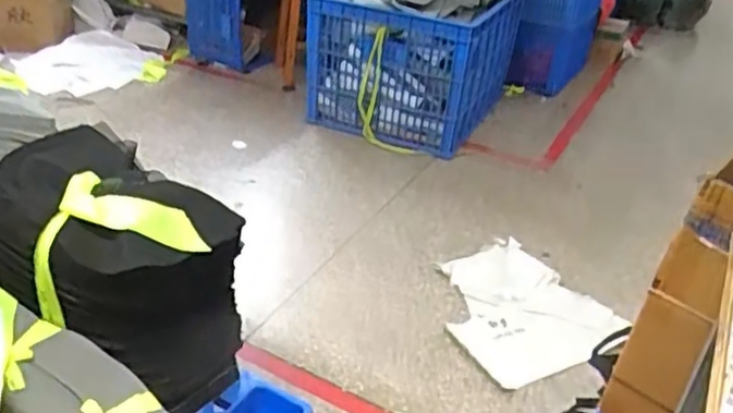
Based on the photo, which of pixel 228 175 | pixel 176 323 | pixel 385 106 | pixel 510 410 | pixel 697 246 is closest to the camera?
pixel 697 246

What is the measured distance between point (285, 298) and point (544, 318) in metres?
0.651

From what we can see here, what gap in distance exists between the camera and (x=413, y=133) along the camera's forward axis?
7.990 feet

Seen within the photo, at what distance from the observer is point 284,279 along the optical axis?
1806 millimetres

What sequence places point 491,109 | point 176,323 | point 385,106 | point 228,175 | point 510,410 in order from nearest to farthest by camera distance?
point 176,323
point 510,410
point 228,175
point 385,106
point 491,109

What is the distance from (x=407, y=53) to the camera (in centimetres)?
236.1

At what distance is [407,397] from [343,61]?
1289 millimetres

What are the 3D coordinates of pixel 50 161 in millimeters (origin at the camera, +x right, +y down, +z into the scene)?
(-520, -74, 1114)

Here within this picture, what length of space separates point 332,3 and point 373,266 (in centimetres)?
92.0

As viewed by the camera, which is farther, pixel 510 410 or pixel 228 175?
pixel 228 175

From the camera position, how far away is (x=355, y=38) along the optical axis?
233.9 cm

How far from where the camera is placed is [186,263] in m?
1.013

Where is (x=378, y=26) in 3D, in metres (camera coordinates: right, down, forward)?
(0.040, -0.606, 2.318)

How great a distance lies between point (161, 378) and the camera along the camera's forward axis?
1.085 m

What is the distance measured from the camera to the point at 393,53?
2415mm

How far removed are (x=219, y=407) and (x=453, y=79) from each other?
1.454 metres

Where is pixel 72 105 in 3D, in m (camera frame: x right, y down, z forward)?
(-1.076, -0.371, 2.473)

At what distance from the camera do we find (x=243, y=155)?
7.717 feet

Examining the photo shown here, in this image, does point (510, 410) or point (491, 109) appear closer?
point (510, 410)

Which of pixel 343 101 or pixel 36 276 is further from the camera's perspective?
pixel 343 101

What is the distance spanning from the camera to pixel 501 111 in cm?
258.6

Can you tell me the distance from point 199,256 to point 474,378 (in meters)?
0.764

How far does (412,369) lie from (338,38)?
4.047 feet
